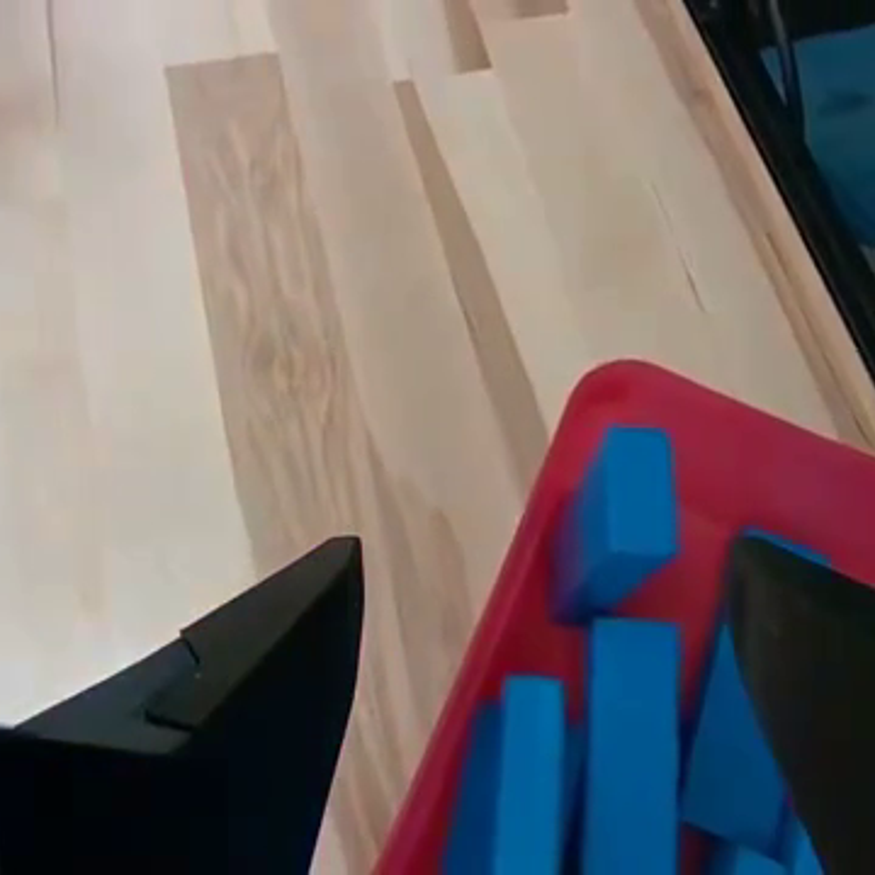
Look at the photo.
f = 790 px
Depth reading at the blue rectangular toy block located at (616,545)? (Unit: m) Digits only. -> 0.166
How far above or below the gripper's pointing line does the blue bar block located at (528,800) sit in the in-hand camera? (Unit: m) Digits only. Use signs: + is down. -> 0.083
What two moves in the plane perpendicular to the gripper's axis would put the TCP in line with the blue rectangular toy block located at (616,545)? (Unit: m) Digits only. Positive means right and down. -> [0.021, 0.021]
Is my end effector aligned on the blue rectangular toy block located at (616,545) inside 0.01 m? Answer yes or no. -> no
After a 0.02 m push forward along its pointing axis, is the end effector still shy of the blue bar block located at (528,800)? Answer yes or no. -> yes
